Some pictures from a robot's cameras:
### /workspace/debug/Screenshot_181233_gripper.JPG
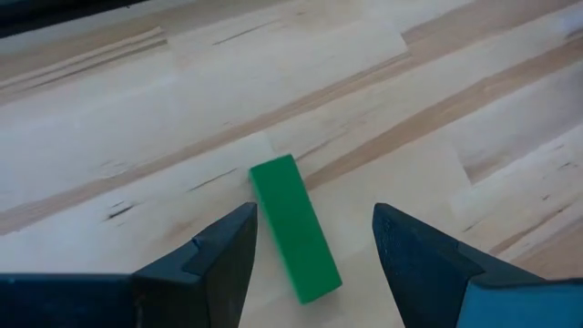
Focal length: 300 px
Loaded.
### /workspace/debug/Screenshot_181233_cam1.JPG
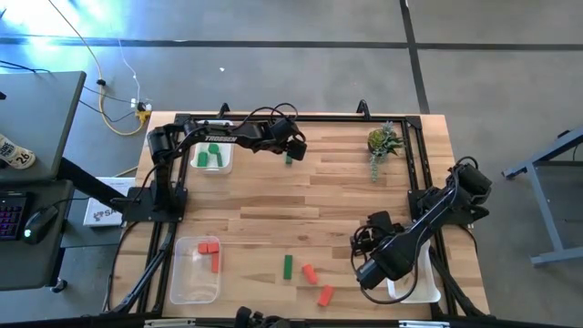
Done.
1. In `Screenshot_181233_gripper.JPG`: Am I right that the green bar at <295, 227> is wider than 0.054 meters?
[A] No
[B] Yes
[A] No
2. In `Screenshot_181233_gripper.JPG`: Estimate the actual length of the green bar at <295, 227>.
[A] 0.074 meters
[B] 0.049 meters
[A] 0.074 meters
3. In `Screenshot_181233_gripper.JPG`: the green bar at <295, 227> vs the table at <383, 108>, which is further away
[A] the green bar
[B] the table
[B] the table
